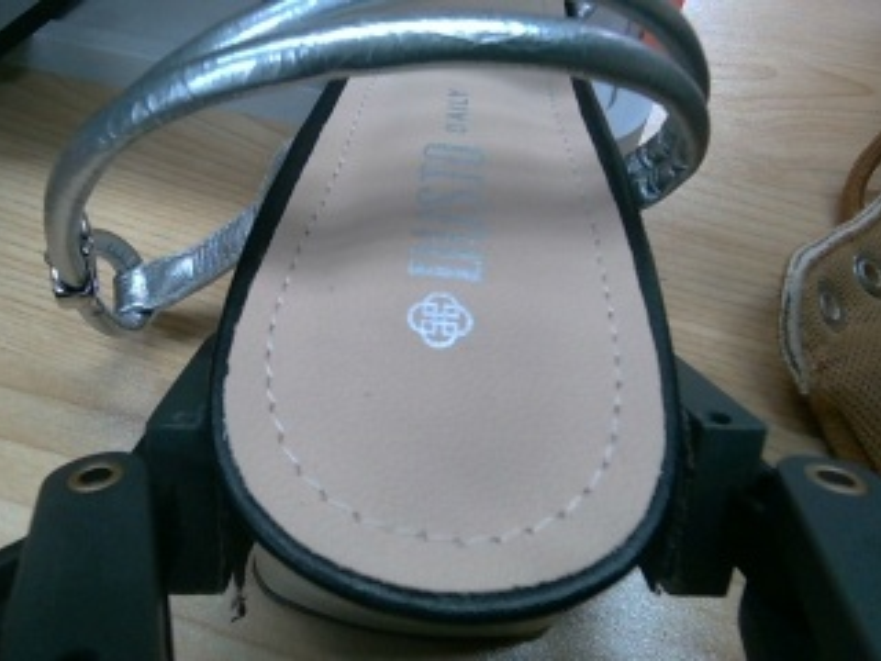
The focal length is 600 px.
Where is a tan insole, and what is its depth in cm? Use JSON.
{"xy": [444, 420], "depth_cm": 5.7}
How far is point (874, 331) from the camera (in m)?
0.109
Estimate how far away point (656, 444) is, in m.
0.056
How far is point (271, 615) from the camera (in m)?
0.098
